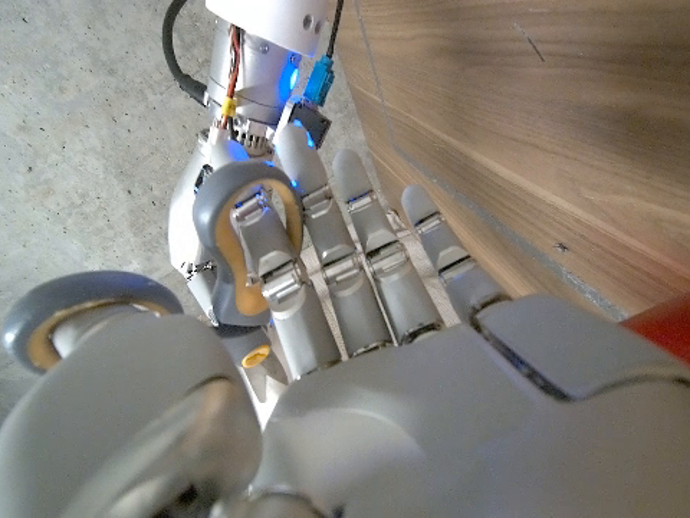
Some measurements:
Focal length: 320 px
The z-distance from the camera to point (114,248) is 0.812 m.
The camera sees point (183,127) at a depth of 0.722 m.
The distance between the lens and point (631,197) is 0.229 m.
Looking through the camera, point (420,84) is about 0.439 m away.
